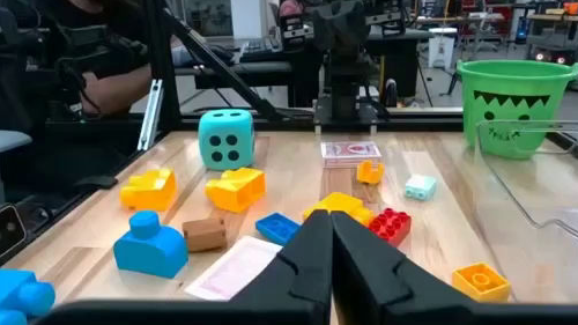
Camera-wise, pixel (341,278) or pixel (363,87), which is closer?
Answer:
Pixel (341,278).
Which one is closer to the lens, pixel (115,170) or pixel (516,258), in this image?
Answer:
Pixel (516,258).
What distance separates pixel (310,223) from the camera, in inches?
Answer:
3.7 in.
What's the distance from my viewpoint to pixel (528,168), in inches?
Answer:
21.9 in.
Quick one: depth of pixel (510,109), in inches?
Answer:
21.5 in.
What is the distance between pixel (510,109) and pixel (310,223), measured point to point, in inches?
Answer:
22.2 in.
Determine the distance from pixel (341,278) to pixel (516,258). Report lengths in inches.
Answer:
14.2 in.
